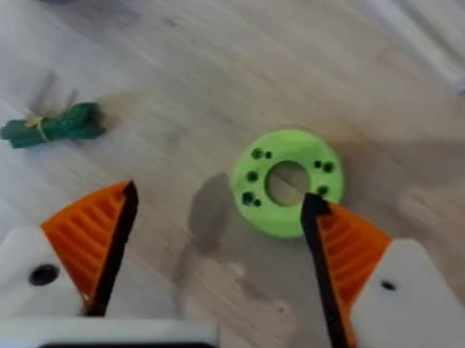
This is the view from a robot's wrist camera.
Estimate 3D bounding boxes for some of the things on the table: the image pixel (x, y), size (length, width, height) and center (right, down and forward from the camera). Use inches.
green plastic ring: [323, 166]; [3.4, 3.1, 0.8]; [1.7, 0.2, 12.3] in

